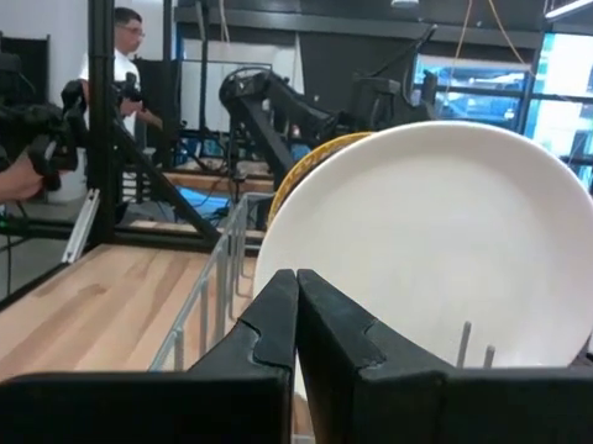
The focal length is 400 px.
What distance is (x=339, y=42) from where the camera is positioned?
15.121 feet

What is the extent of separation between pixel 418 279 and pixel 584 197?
0.107 meters

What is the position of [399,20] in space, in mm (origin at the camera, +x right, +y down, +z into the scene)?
(1138, -2244, 4515)

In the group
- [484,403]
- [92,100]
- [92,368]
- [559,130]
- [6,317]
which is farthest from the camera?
[559,130]

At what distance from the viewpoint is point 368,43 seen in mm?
4593

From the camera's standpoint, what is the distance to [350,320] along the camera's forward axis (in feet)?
0.251

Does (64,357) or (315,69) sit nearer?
(64,357)

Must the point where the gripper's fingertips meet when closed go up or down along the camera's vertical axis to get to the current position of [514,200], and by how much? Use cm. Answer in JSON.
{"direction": "up", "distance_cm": 3.1}

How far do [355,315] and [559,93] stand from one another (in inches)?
205.11

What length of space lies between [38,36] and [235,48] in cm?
201.9

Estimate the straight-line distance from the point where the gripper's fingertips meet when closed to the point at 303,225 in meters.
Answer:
0.145

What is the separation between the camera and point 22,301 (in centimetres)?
50.4

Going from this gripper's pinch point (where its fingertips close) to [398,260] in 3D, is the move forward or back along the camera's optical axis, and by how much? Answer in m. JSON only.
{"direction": "forward", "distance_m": 0.160}

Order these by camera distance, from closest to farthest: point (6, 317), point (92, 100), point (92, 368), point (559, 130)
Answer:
1. point (92, 368)
2. point (6, 317)
3. point (92, 100)
4. point (559, 130)

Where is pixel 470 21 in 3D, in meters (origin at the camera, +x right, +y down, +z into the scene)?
(1.843, -2.142, 4.377)

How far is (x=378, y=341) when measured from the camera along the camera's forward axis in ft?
0.225

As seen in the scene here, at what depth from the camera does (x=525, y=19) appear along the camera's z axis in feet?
14.188

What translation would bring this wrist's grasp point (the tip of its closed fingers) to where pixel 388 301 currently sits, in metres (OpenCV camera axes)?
(0.057, 0.035, 0.161)

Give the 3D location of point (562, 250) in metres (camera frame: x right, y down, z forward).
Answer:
(0.170, 0.019, 0.268)

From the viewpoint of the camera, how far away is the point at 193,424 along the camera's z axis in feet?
0.115

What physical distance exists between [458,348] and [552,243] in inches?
3.58

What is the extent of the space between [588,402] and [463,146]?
0.755ft

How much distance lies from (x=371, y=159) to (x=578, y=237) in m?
0.139

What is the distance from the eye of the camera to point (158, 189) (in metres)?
0.739

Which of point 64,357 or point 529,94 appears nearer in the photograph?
point 64,357

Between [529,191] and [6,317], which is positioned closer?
[529,191]

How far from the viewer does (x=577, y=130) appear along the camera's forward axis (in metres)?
4.329
